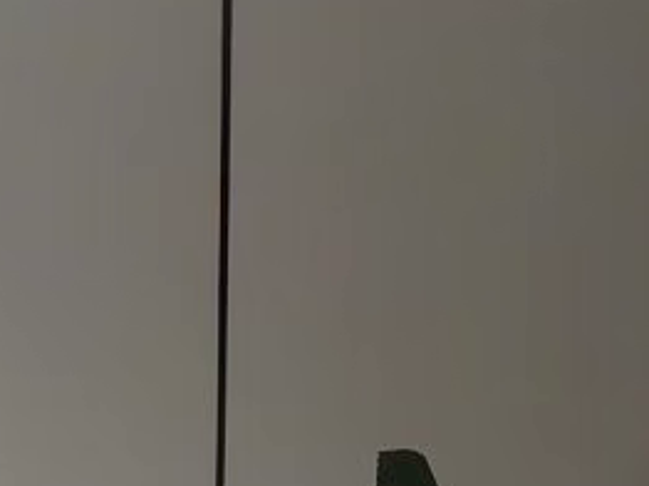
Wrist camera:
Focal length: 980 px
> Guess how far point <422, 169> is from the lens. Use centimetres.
Approx. 44.8 cm
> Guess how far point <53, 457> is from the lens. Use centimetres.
Approx. 50.7 cm
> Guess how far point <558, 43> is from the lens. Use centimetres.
Approx. 42.5 cm
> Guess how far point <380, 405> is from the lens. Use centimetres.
Approx. 50.0 cm
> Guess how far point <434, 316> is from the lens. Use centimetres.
Approx. 48.0 cm
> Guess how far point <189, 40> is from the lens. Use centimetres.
Approx. 41.8 cm
